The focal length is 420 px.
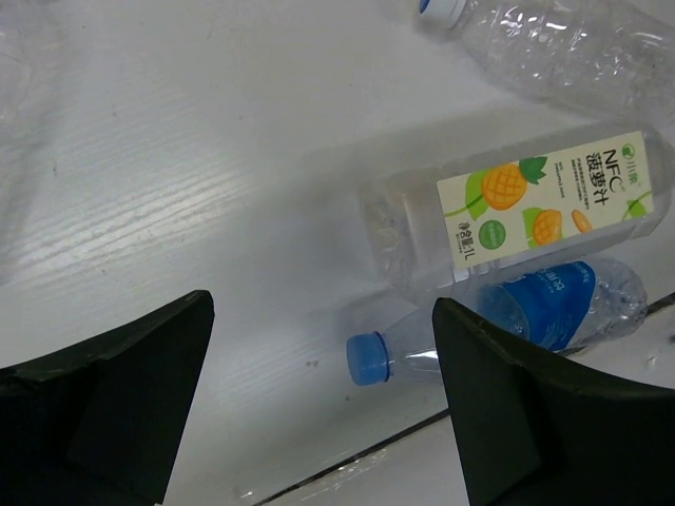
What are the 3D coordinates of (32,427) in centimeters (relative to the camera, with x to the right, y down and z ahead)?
(-4.7, 2.6, 6.3)

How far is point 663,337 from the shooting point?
36.2cm

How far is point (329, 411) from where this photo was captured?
31.1cm

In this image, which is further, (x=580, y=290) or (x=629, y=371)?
(x=629, y=371)

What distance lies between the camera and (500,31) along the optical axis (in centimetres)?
30.4

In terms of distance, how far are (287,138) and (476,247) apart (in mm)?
144

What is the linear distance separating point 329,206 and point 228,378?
142 millimetres

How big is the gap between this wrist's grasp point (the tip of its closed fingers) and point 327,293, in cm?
15.1

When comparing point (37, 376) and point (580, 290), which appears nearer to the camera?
point (37, 376)

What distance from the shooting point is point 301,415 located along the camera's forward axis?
307mm

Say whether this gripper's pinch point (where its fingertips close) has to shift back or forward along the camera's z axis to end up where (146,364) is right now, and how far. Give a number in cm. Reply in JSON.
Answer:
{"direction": "back", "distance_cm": 5.0}

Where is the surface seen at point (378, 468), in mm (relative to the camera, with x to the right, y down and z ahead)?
(32, 166, 323)

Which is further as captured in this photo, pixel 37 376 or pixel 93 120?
pixel 93 120

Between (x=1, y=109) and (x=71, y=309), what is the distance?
12.7cm

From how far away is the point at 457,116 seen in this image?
30.5 centimetres

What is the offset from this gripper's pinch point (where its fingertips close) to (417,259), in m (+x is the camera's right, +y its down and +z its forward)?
(0.050, -0.015, 0.081)

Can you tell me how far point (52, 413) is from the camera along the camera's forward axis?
0.07m

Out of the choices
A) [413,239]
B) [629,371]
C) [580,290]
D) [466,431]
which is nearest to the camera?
[466,431]

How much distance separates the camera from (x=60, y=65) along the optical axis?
249 millimetres

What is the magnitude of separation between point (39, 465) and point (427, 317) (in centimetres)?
26.1

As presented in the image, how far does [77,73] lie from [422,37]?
0.749 ft

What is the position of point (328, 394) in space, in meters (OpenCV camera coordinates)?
(-0.007, 0.103, 0.309)

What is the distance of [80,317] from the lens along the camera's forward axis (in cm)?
26.8

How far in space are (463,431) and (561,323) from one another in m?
0.21

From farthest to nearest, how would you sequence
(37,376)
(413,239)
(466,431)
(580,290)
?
1. (580,290)
2. (413,239)
3. (466,431)
4. (37,376)

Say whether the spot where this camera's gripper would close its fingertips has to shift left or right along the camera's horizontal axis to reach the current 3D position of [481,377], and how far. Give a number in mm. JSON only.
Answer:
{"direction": "right", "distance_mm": 41}

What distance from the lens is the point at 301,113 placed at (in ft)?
0.93
